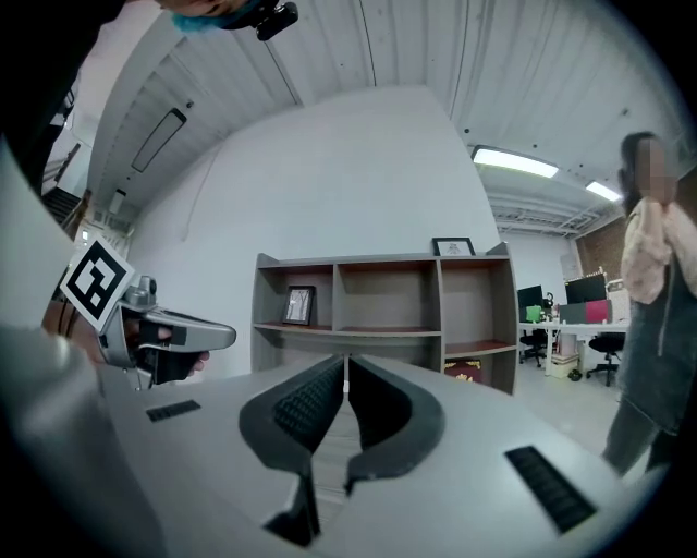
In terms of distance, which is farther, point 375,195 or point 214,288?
point 214,288

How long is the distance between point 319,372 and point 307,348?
584 millimetres

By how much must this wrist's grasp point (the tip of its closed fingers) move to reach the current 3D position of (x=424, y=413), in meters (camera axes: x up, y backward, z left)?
(0.008, 0.064, -0.032)

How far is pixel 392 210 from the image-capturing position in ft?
2.110

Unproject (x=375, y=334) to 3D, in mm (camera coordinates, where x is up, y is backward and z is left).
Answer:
(-159, -438, -72)

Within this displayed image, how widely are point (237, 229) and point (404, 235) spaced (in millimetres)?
882

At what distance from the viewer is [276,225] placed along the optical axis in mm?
756

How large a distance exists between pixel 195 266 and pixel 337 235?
39.08 inches

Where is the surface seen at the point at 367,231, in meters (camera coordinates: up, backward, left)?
(0.180, -0.646, -0.074)

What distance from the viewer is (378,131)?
0.766m

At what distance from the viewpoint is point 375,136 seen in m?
0.759

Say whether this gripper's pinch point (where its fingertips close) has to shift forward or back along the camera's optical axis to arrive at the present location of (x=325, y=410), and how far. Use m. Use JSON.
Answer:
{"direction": "back", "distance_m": 0.029}

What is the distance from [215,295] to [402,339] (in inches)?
37.80

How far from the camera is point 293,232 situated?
72.2 centimetres

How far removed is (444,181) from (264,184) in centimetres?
97.9

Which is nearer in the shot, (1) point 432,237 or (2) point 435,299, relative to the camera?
(2) point 435,299

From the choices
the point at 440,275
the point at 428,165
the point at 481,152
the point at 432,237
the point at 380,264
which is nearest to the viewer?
the point at 440,275

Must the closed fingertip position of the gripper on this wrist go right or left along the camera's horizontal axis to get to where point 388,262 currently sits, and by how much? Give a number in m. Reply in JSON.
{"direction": "right", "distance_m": 0.124}

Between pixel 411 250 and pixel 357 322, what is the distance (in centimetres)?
33.3

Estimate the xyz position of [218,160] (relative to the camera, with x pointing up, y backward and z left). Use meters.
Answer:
(1.104, -1.127, 1.248)

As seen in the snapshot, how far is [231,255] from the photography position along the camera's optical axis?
0.788 metres

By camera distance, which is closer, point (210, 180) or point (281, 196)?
point (281, 196)

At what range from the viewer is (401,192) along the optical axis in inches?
25.69

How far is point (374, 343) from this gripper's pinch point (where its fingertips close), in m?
0.492

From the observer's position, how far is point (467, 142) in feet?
4.342

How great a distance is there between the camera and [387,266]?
0.526 m

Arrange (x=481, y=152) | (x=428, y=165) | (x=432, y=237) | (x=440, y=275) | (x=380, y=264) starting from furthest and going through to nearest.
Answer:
(x=481, y=152) → (x=428, y=165) → (x=432, y=237) → (x=380, y=264) → (x=440, y=275)
